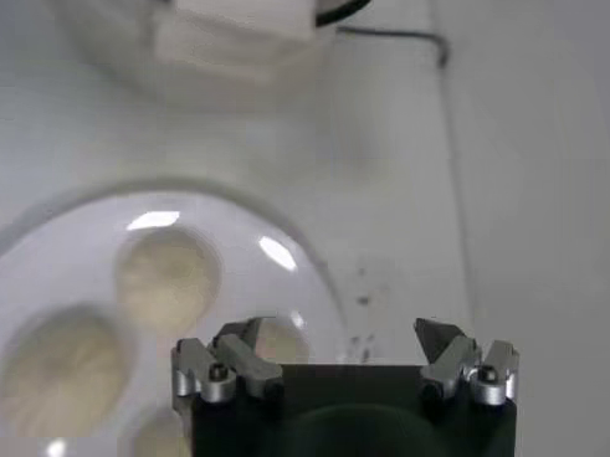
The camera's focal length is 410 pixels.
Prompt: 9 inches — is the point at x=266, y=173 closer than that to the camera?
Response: No.

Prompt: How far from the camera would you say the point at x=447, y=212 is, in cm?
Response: 45.2

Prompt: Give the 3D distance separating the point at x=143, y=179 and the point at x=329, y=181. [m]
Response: 0.175

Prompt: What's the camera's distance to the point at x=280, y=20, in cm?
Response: 32.4

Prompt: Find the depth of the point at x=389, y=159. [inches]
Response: 17.3

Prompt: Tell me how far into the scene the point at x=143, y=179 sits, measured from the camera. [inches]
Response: 13.4

